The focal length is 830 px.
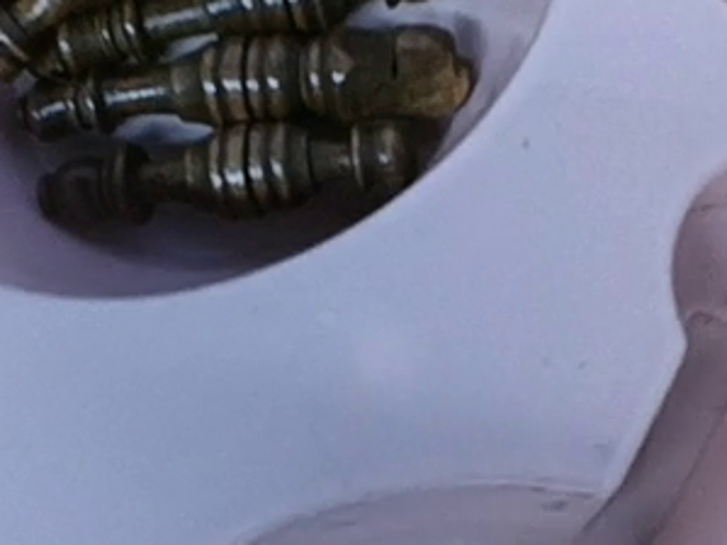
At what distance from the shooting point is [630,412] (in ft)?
0.304

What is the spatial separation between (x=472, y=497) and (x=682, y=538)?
3.8 centimetres

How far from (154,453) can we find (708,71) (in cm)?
8.5

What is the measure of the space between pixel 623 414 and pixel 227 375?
0.155 ft

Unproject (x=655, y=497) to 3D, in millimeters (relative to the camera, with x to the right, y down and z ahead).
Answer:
(45, 34, 117)

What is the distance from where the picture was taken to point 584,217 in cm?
9.7

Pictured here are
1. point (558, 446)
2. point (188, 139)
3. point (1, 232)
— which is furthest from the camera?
point (188, 139)

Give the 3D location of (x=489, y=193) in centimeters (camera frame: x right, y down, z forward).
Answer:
(1.5, -1.0, 9.8)

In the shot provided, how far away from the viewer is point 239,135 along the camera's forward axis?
13.7cm

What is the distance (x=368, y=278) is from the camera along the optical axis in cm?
9.8

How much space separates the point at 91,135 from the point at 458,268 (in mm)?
87

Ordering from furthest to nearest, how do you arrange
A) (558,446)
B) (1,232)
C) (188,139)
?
1. (188,139)
2. (1,232)
3. (558,446)

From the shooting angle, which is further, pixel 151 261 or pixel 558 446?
pixel 151 261

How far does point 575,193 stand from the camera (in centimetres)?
9.8

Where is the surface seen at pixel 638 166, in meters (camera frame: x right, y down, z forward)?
(0.034, -0.013, 0.098)

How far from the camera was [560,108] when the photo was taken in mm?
100

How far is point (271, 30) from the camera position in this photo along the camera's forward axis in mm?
145

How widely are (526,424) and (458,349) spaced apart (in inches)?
0.47

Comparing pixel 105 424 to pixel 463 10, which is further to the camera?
pixel 463 10

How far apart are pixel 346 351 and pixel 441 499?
2.2 cm

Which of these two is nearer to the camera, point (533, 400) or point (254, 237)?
point (533, 400)

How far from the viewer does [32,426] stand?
0.320ft

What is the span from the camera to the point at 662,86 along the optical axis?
0.326 feet
